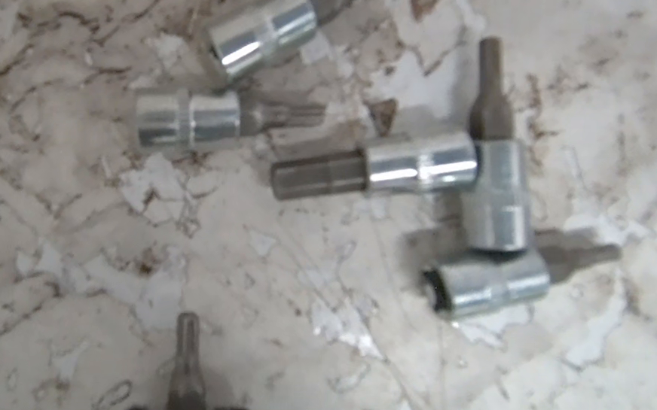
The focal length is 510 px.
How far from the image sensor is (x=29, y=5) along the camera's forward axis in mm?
78

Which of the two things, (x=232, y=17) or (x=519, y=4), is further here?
(x=519, y=4)

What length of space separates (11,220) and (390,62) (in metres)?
0.076

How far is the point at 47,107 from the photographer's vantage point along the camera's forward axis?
0.082 m

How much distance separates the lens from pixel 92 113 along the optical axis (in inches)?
3.33

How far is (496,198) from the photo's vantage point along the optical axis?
0.323 feet

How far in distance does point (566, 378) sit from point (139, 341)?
0.081m

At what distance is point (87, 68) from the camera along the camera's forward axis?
83 mm

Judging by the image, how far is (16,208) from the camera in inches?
3.28

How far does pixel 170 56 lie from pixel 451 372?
0.077m

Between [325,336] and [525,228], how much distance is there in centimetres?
3.9

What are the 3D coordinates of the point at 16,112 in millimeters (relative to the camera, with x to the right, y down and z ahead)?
(-57, -15, 81)

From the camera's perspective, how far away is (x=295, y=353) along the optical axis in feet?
0.334

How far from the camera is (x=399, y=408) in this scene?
0.109 m

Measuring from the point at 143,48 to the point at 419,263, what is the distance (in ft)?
0.209

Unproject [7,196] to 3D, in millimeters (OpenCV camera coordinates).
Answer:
(-59, -1, 83)

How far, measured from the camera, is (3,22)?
7.8 cm

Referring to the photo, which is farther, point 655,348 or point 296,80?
point 655,348

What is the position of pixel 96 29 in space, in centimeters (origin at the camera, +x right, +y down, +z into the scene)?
(-4.1, -3.0, 8.3)

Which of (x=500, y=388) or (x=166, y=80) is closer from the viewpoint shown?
(x=166, y=80)

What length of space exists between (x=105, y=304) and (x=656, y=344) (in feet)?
0.340
